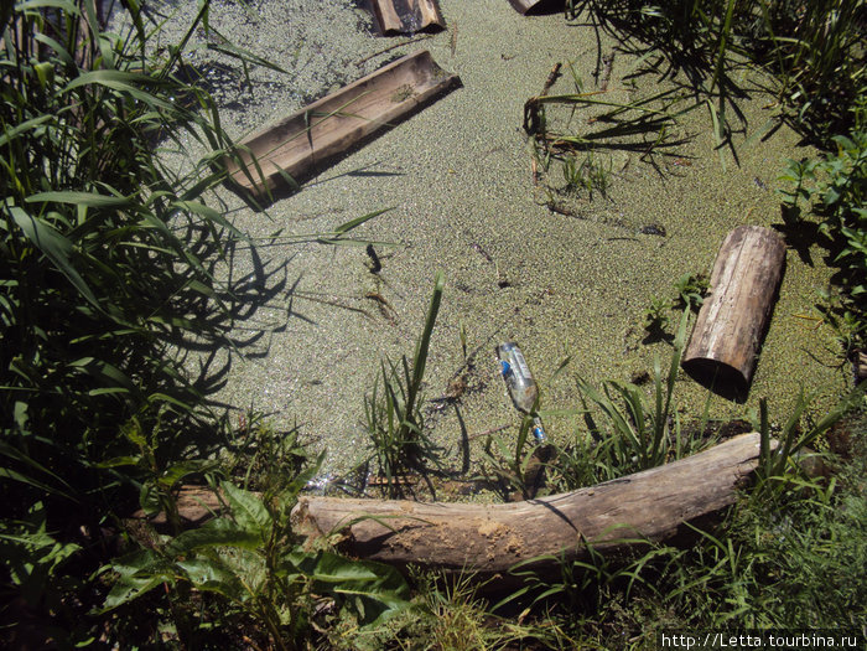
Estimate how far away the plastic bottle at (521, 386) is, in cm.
177.9
